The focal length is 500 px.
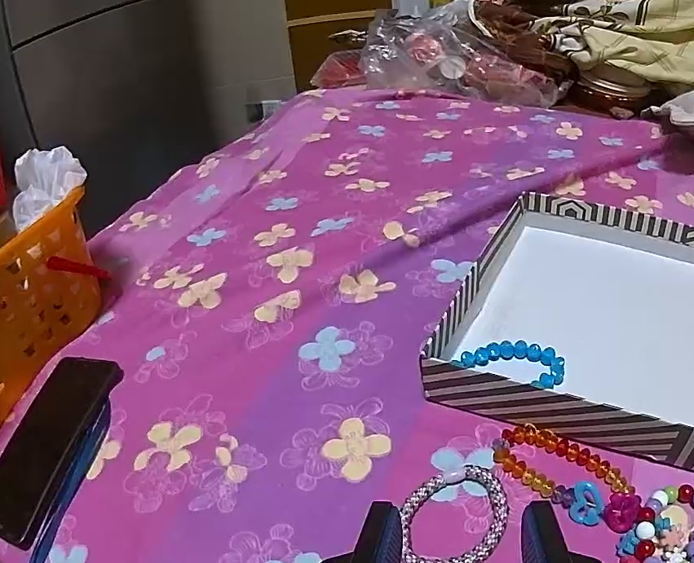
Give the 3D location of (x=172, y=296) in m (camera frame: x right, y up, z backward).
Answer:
(-0.152, -0.008, -0.418)

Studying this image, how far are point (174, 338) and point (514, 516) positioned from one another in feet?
0.942

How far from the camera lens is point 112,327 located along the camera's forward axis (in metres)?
0.413

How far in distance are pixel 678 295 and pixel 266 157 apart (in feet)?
1.782

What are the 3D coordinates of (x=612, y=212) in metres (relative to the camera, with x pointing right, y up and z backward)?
(0.221, 0.068, -0.386)

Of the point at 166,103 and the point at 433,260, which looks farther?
the point at 166,103

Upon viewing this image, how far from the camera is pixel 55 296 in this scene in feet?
1.318

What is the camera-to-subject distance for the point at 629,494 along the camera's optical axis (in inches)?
8.20

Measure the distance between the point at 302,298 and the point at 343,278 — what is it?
0.038m

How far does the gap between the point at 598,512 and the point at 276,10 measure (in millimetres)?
1585

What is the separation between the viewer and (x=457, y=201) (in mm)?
462

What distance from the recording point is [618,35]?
2.621 ft

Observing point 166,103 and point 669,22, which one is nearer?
point 669,22

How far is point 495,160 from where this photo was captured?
0.587 m

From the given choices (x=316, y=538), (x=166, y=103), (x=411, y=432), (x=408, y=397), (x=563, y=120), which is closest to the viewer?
(x=316, y=538)

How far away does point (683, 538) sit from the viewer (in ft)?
0.599

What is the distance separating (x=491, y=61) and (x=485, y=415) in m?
0.829

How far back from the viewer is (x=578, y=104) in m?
0.880

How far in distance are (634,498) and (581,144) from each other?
0.544 m

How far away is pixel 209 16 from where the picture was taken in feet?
4.941

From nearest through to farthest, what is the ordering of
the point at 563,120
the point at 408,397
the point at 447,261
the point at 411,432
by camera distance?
1. the point at 411,432
2. the point at 408,397
3. the point at 447,261
4. the point at 563,120

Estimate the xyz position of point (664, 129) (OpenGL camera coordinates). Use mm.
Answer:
(462, 262, -638)

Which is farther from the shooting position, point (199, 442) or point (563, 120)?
point (563, 120)
